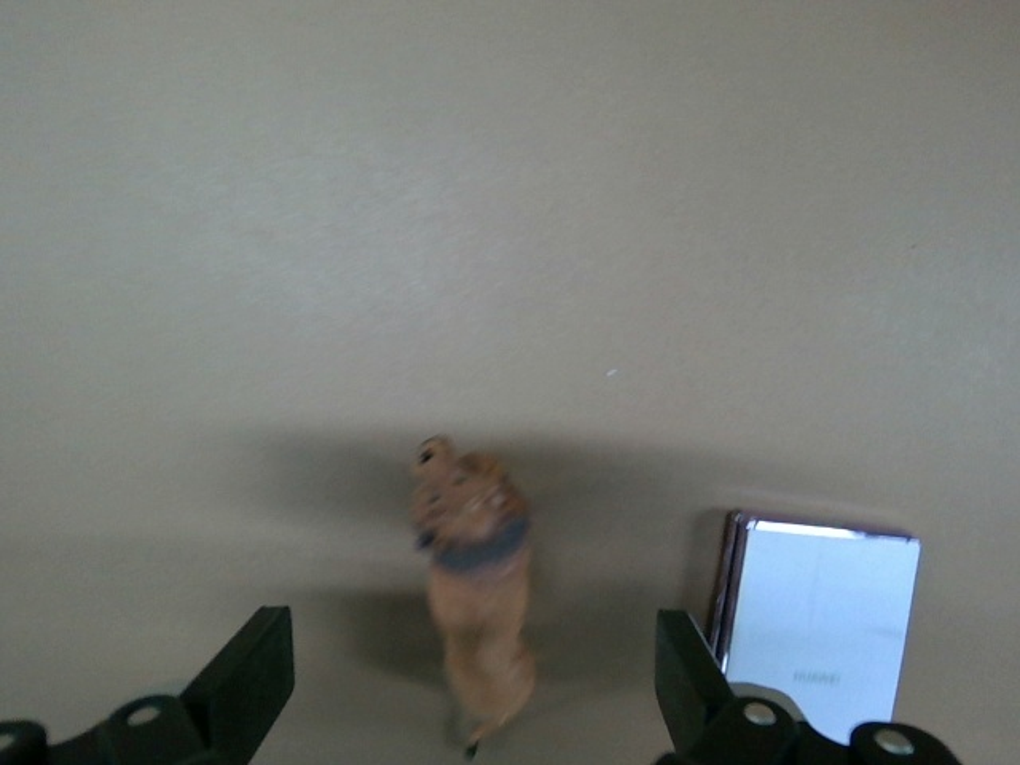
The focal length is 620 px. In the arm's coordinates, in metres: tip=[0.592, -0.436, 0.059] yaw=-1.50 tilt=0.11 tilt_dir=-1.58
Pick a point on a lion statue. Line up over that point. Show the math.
Lion statue: at (470, 582)
Where the gripper would land: (473, 588)
Gap right in the picture ≈ -0.001 m
Gap up in the picture ≈ 0.002 m
Picture right, in the arm's axes = (cos(yaw), sin(yaw)) = (cos(-1.50), sin(-1.50)) = (0.071, -0.997)
Picture up, in the arm's axes = (-sin(yaw), cos(yaw)) = (0.997, 0.071)
Move = gap right × picture right + gap up × picture up = -0.001 × (0.071, -0.997) + 0.002 × (0.997, 0.071) = (0.002, 0.001) m
New position = tip + move = (0.592, -0.436) + (0.002, 0.001) = (0.594, -0.435) m
Length of the move = √(0.002² + 0.001²) = 0.002 m
Lined up to begin with (within 0.02 m)? 0.002 < 0.02, so yes
